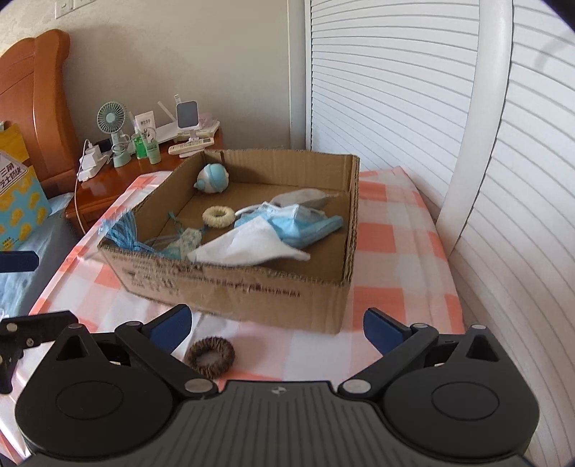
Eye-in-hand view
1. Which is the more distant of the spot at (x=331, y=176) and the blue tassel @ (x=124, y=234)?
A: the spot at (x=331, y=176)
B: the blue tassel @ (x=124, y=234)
A
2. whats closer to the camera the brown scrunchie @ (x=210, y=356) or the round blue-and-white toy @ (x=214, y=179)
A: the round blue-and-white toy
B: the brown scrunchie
B
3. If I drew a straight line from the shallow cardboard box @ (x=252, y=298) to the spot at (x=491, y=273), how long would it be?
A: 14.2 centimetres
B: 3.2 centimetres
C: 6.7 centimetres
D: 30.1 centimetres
D
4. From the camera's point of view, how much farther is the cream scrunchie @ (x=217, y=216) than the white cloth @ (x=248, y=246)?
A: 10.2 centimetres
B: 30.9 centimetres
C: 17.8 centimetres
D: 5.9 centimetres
A
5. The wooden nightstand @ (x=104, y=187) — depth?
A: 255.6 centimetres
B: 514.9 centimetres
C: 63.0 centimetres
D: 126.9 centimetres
C
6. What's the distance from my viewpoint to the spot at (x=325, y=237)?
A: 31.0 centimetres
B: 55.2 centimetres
A
